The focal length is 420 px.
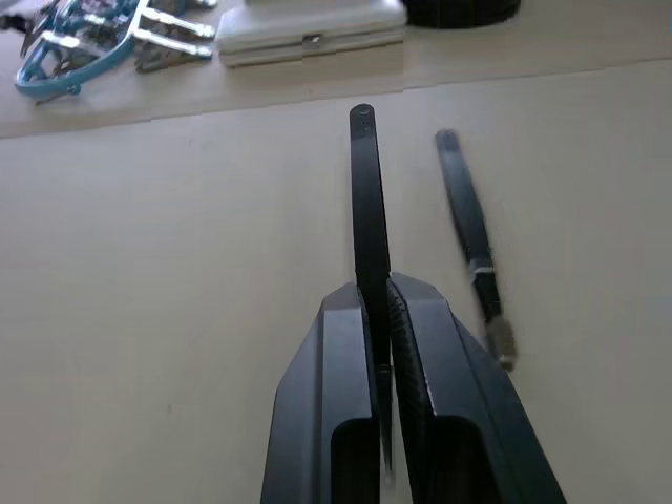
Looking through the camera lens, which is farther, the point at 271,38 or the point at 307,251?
the point at 271,38

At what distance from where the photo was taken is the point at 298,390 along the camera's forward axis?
65mm

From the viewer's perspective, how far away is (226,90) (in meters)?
0.252

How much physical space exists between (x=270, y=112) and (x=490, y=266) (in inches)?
5.93

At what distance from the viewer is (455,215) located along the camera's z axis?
5.89 inches

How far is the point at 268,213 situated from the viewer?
16.4 centimetres

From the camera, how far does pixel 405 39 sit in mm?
277

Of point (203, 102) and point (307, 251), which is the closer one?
point (307, 251)

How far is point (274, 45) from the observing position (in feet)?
0.841

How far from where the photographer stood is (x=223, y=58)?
26.6 cm

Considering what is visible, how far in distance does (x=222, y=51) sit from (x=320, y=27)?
6.5cm

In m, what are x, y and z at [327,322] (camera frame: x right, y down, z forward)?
(-0.002, 0.013, 0.076)

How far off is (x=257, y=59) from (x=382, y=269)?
0.208 metres

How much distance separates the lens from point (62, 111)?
0.845 ft

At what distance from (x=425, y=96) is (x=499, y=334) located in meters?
0.148

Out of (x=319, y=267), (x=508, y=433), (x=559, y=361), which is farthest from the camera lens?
(x=319, y=267)

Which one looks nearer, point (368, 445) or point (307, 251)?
point (368, 445)

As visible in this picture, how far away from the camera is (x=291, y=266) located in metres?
0.142

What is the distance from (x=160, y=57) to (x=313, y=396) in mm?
288

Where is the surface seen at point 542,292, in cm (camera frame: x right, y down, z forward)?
(6.3, 1.2, 12.5)

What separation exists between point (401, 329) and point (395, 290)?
0.013 meters

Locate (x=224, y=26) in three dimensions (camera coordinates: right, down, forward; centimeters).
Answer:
(-7.2, -14.4, 26.3)

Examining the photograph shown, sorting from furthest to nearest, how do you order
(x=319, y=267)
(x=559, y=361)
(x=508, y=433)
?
(x=319, y=267) → (x=559, y=361) → (x=508, y=433)
